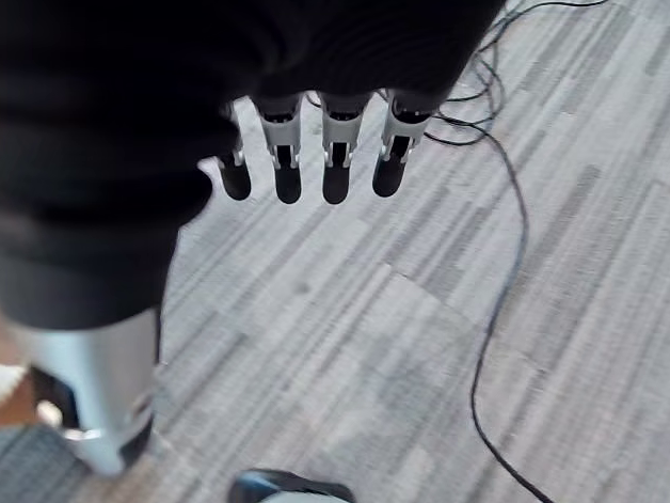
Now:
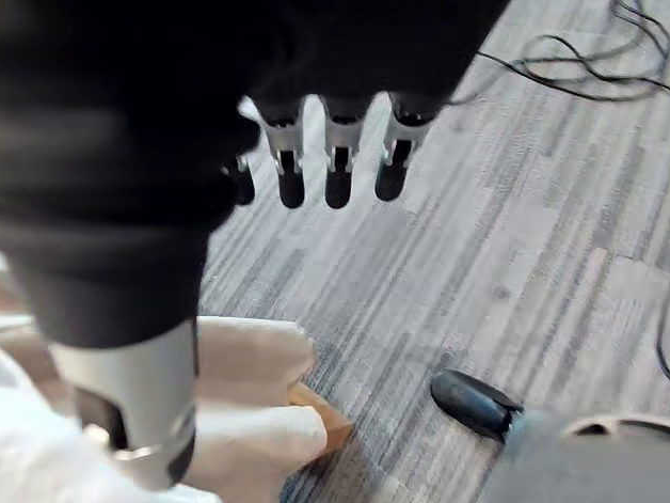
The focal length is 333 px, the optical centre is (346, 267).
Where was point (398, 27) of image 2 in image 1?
on the gripper
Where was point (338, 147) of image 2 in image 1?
on the gripper
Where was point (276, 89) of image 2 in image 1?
on the gripper
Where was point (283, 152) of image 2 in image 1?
on the gripper
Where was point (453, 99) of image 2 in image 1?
on the gripper
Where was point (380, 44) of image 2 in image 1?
on the gripper
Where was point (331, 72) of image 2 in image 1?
on the gripper
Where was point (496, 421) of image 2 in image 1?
on the gripper
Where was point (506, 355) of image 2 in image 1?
on the gripper
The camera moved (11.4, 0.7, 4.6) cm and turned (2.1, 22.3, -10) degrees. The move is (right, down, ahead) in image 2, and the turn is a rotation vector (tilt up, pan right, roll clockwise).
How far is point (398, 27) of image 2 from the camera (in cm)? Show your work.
In image 1: it moves with the camera, so can't triangulate
Depth ≈ 5.8 cm
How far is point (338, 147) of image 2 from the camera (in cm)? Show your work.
In image 1: it moves with the camera, so can't triangulate
Depth ≈ 16.7 cm
